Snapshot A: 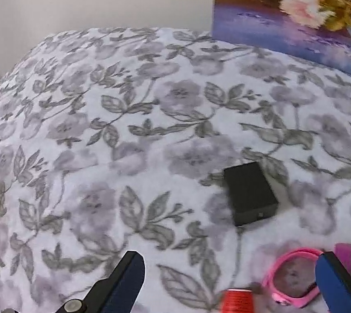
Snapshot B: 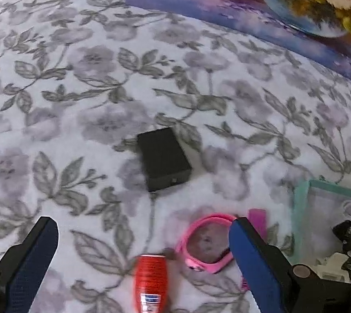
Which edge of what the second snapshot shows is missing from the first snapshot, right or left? right
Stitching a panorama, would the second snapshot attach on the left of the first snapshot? no
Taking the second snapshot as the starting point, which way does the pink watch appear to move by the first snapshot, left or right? right
